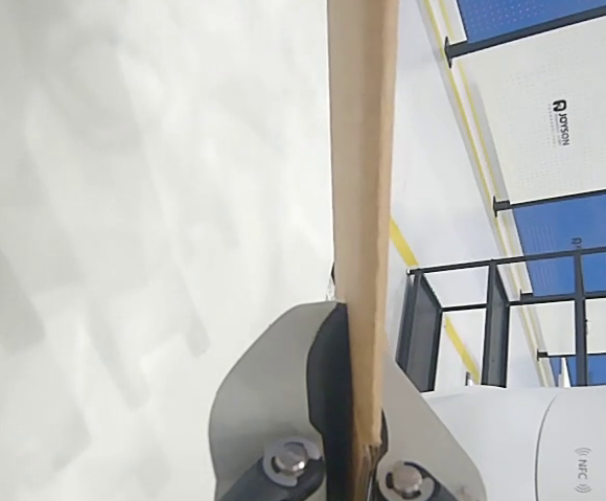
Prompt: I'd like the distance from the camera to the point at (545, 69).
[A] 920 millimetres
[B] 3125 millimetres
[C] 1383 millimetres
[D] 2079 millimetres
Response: B

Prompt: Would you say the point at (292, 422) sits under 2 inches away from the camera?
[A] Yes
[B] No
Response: B

